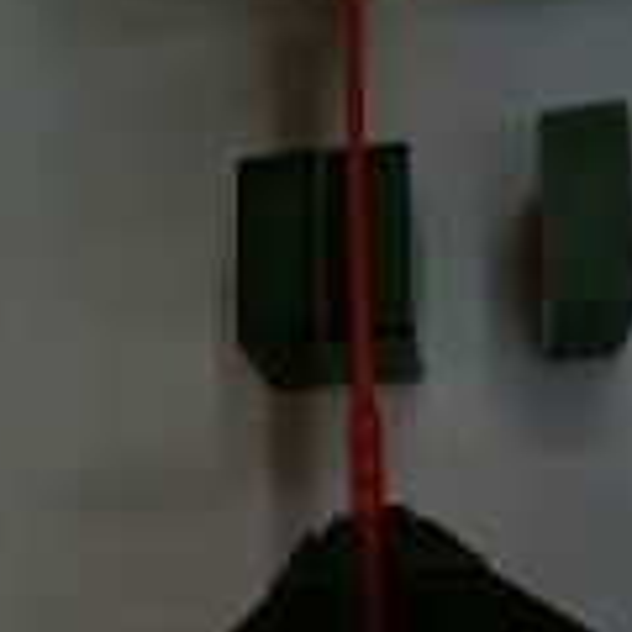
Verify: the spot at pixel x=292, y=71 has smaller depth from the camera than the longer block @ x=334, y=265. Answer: No
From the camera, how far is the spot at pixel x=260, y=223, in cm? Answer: About 19 cm
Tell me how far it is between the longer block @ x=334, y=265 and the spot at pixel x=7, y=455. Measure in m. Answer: About 0.11 m
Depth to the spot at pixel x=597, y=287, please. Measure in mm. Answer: About 174 mm
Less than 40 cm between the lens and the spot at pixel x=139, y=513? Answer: Yes
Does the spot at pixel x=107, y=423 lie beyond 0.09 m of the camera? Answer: Yes
